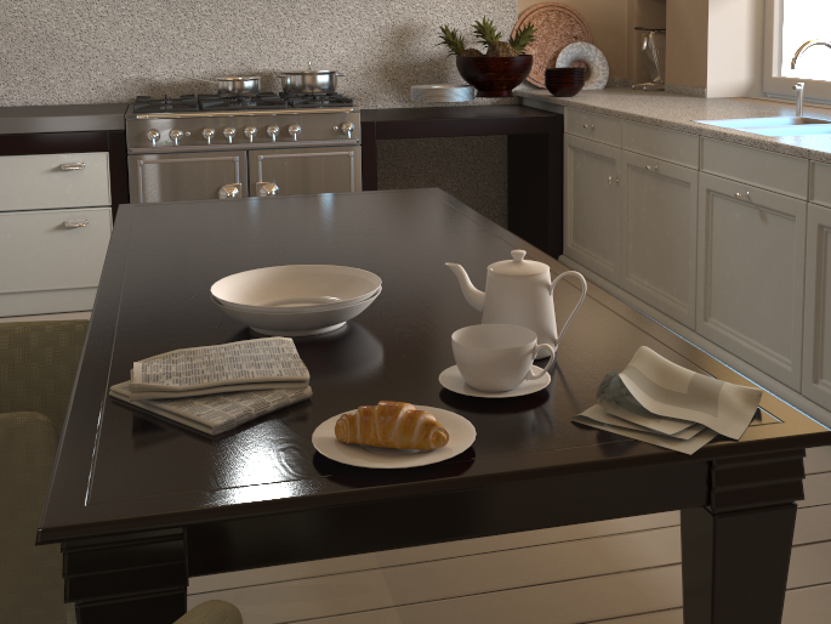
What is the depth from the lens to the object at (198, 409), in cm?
144.8
